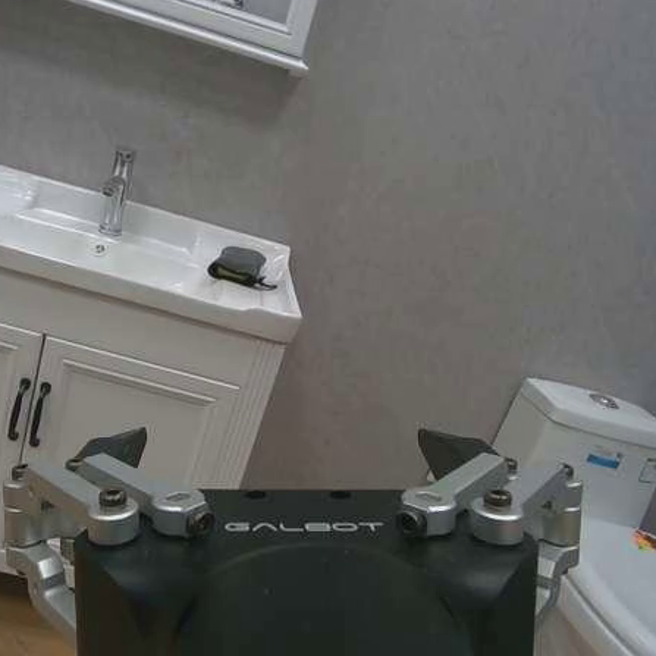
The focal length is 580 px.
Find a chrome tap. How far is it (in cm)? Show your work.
Position in the image: (118, 187)
Edge pixels: (106, 234), (125, 148)
Apparent span = sqrt((125 - 106)^2 + (234 - 148)^2) = 88 px
Real span ≈ 19.1 cm
Distance from the camera = focal length * real span / apparent span = 580 * 19.1 / 88 = 125.9 cm
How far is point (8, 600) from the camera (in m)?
1.180
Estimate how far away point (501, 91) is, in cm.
126.3
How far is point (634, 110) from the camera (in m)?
1.272
